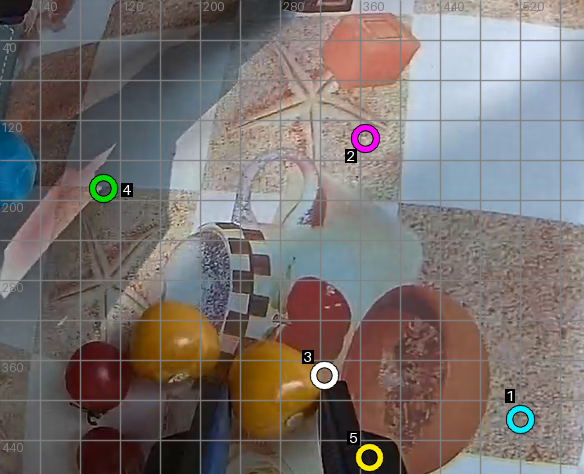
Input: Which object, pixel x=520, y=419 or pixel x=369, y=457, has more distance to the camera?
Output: pixel x=520, y=419
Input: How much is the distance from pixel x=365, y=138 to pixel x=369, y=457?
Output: about 3.6 in
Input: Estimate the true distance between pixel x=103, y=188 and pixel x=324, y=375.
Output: about 4.0 in
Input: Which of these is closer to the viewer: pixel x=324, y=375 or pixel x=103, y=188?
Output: pixel x=324, y=375
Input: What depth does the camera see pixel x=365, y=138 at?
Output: about 5.6 in
